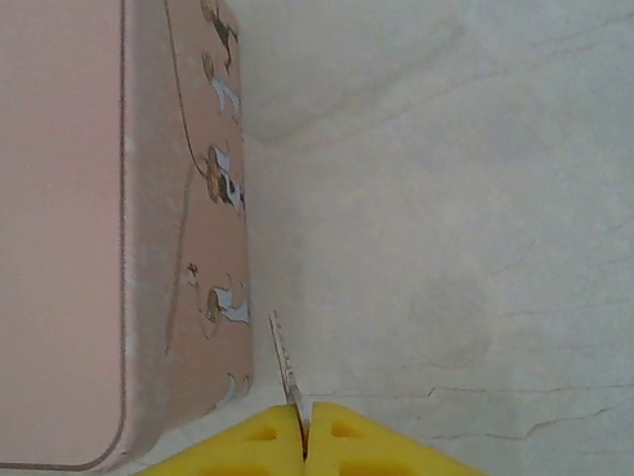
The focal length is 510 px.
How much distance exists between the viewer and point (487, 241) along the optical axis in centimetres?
18.9

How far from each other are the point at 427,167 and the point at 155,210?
10.8cm

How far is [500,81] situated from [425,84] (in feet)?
0.09

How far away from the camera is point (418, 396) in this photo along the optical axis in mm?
187

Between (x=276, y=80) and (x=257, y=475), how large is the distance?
0.586ft

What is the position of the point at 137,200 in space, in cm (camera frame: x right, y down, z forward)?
(-4.7, -1.0, 12.9)

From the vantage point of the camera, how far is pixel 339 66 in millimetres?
212

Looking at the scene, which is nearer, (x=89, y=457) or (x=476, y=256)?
(x=89, y=457)

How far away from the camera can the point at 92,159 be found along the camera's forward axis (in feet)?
0.43

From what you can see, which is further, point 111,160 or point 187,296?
point 187,296

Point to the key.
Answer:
(286, 366)

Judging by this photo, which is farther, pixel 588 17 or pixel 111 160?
pixel 588 17

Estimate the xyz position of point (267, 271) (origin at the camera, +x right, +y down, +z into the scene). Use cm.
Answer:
(-2.0, 1.4, 20.7)

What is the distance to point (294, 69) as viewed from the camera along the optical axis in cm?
21.7

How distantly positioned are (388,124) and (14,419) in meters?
0.16

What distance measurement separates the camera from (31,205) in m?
0.13

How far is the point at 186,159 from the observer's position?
0.518 feet

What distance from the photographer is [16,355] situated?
0.422 feet
